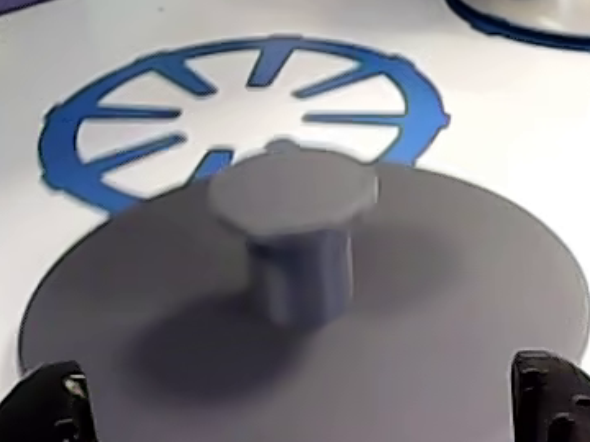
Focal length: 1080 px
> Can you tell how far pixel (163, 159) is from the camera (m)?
0.243 metres
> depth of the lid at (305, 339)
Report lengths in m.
0.173 metres
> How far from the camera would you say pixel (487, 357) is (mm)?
166 millimetres
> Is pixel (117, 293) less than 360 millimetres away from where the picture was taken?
yep
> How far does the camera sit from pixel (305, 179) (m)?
0.173 metres
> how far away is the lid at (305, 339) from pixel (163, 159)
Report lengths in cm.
8.3 centimetres
